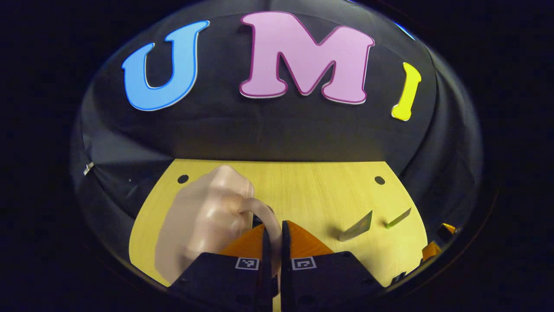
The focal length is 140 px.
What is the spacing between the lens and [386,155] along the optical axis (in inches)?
21.57

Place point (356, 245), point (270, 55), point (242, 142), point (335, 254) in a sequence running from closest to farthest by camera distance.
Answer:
point (335, 254)
point (270, 55)
point (356, 245)
point (242, 142)

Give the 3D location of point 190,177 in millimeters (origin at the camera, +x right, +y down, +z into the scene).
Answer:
(-366, 93, 508)

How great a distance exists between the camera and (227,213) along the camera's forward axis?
5.19 inches

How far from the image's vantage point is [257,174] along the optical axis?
0.545m

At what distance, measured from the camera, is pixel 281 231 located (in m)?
0.109

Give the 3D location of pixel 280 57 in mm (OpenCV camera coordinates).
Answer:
(11, -274, 246)

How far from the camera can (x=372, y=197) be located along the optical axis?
0.426m

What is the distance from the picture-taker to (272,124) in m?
0.410

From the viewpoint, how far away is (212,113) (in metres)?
0.357

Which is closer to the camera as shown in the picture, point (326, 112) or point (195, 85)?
point (195, 85)

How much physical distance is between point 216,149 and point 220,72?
327 mm

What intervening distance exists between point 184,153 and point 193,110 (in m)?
0.286

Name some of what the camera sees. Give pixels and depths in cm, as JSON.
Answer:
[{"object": "suitcase handle", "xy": [264, 212], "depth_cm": 12.2}]

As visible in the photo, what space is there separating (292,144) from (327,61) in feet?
1.097

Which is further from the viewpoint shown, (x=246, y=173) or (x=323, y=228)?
(x=246, y=173)

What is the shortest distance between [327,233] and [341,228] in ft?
0.169

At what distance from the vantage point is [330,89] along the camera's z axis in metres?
0.317
